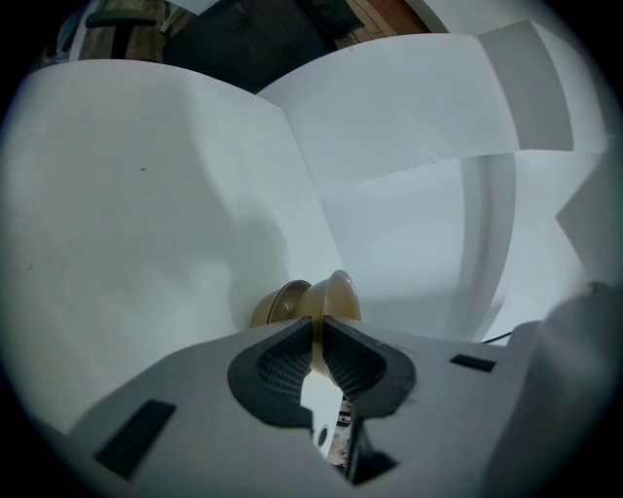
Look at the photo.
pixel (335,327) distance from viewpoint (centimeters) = 9.0
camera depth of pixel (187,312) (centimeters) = 9.7
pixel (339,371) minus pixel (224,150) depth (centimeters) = -7.3
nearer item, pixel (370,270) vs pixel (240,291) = pixel (240,291)
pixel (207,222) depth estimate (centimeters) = 13.2
